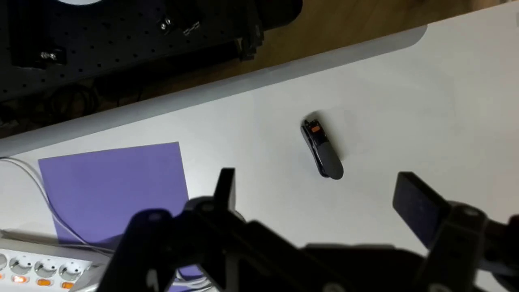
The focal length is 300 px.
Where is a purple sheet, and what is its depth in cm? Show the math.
Location: (117, 182)
Edge pixels: (51, 207), (186, 188)
Span in pixels = sqrt((186 - 51)^2 + (207 - 188)^2) = 136 px
Real span ≈ 25.8 cm
Distance from the camera = focal length * real span / span in pixels = 300 * 25.8 / 136 = 56.9 cm
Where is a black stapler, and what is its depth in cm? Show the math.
Location: (322, 150)
Edge pixels: (309, 121), (335, 179)
Span in pixels = sqrt((335 - 309)^2 + (179 - 121)^2) = 64 px
Real span ≈ 12.6 cm
Distance from the camera = focal length * real span / span in pixels = 300 * 12.6 / 64 = 59.1 cm
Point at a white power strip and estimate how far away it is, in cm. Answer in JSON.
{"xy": [31, 263], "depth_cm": 56.2}
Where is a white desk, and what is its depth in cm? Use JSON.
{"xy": [405, 101], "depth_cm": 64.0}
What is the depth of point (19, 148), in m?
0.549
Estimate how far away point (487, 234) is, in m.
0.111
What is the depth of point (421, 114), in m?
0.650
